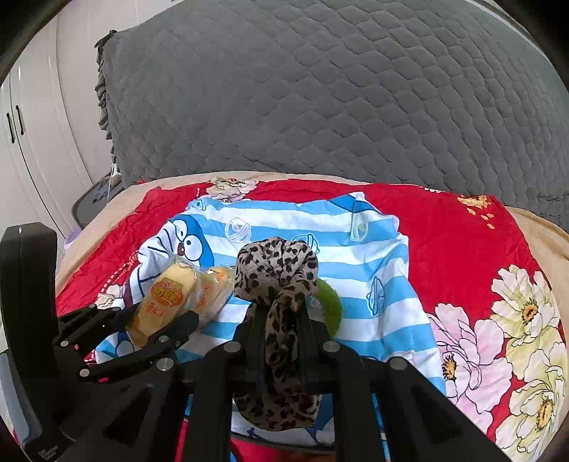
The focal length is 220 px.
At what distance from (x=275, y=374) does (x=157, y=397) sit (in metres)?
0.054

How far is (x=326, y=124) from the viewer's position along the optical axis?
1.274 feet

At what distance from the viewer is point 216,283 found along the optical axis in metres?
0.223

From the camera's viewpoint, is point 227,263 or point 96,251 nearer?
point 227,263

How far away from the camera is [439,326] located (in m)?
0.171

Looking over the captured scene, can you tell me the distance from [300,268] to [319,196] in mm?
270

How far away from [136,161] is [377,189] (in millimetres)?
678

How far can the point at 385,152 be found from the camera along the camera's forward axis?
0.389 meters

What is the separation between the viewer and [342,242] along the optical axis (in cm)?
25.3

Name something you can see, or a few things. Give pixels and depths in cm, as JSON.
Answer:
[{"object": "leopard-print scrunchie", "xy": [277, 270], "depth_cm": 11.7}, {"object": "grey quilted headboard", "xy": [320, 100], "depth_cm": 35.9}, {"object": "red floral bedsheet", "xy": [462, 242], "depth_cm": 23.3}]

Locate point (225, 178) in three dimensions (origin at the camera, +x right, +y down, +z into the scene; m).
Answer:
(-0.118, -0.142, 0.423)

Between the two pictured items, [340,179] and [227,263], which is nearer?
[227,263]

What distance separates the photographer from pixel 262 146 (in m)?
0.447

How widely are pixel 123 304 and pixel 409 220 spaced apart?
0.395 meters

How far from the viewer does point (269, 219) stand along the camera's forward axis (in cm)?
26.6

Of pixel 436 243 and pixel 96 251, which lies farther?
pixel 96 251

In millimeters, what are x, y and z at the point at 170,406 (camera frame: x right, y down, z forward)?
(-36, 50, 48)

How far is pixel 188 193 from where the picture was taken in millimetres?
408
